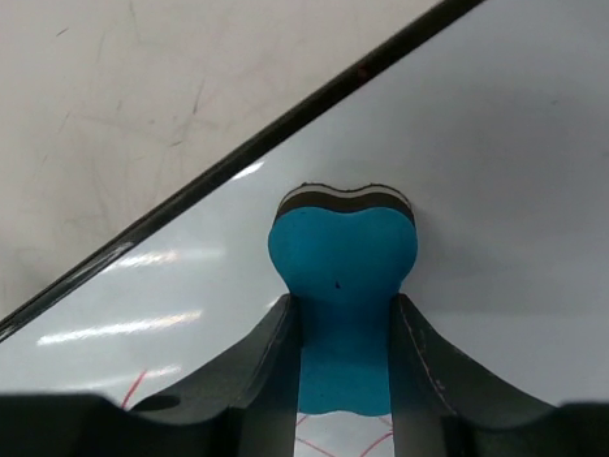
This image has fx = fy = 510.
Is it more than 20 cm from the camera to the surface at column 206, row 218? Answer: No.
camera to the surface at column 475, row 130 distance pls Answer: Roughly 13.7 cm.
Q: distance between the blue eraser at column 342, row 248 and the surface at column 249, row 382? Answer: Roughly 5.7 cm.
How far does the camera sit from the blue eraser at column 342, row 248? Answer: Roughly 13.3 cm.
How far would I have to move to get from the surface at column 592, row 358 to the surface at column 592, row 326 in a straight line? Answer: Roughly 1.4 cm.
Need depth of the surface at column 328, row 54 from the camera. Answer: Roughly 32.0 cm.
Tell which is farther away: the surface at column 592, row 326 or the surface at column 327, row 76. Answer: The surface at column 327, row 76.
